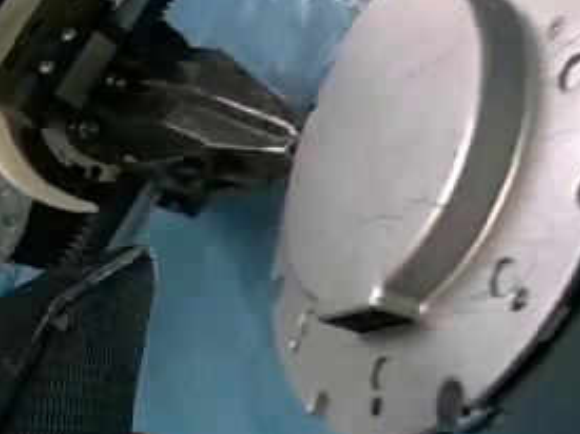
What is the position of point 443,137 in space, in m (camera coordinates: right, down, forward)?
(0.022, -0.011, 0.116)

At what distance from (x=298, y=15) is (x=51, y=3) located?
100mm

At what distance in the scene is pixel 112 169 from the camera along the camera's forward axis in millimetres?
229

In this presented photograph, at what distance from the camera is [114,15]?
0.216m

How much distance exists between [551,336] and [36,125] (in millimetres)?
159

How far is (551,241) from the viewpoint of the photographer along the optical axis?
10.1 centimetres

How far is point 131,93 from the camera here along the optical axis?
0.718 ft

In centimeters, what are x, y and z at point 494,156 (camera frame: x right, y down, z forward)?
(2.8, -0.8, 11.1)

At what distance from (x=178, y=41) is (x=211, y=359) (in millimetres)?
102

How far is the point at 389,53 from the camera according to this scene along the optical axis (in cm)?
13.9

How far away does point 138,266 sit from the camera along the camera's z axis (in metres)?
0.099

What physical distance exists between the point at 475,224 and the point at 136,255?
0.150 feet

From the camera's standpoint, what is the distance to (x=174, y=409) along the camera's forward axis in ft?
0.901

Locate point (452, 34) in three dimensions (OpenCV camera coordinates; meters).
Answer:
(0.024, -0.027, 0.123)

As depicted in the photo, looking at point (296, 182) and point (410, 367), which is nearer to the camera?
point (410, 367)

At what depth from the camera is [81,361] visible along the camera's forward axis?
7.8cm

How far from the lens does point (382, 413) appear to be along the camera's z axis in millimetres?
121

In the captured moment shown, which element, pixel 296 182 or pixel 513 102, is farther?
pixel 296 182

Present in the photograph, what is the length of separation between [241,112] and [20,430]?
0.129 m

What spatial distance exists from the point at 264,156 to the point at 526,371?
0.296 ft
